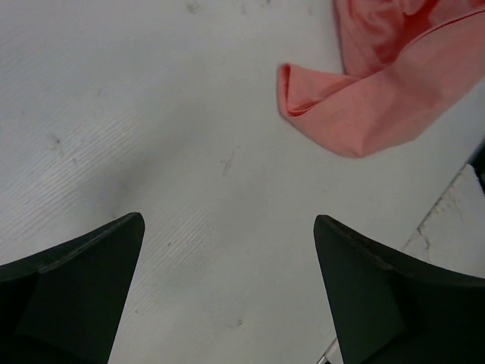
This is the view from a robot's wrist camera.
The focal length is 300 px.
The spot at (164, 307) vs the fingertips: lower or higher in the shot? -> The spot at (164, 307) is lower in the shot.
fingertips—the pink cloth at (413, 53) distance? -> 30.8 cm from the fingertips.
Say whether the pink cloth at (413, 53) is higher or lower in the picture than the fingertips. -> In the picture, the pink cloth at (413, 53) appears higher than the fingertips.
